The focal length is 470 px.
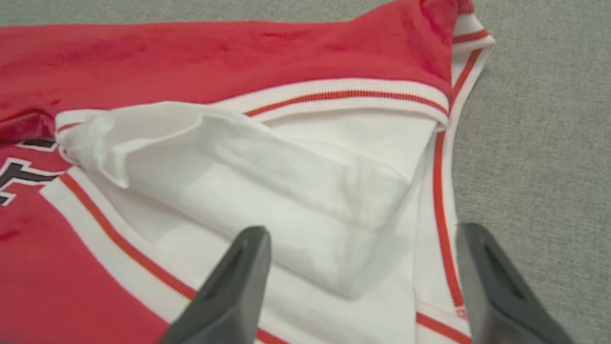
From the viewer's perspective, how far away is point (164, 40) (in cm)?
24.1

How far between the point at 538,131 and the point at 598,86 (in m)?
0.044

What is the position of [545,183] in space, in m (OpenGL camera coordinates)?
(0.096, -0.004, -0.179)

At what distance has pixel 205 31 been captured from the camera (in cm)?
23.8

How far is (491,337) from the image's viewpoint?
8.0 centimetres

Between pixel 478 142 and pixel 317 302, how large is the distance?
100 millimetres

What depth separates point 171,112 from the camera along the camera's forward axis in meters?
0.169

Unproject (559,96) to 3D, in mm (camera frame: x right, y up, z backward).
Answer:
(116, 34, -206)

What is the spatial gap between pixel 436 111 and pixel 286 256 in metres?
0.080

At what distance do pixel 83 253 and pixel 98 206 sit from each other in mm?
18

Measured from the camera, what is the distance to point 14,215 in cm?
19.5

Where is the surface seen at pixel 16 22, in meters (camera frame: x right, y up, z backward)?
(-0.172, 0.089, -0.298)

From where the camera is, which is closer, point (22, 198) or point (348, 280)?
point (348, 280)

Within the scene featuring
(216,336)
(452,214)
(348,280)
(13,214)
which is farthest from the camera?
(13,214)

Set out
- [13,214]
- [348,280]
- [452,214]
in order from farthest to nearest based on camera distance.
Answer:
[13,214] > [452,214] > [348,280]

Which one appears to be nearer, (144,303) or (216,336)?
(216,336)

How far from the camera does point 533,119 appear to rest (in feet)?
0.653

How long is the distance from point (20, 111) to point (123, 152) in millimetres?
82

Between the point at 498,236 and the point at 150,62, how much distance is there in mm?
181

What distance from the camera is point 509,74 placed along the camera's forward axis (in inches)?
8.58

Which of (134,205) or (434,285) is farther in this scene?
(134,205)

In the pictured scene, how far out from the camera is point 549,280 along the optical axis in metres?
0.156

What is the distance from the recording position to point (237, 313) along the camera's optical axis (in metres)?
0.083
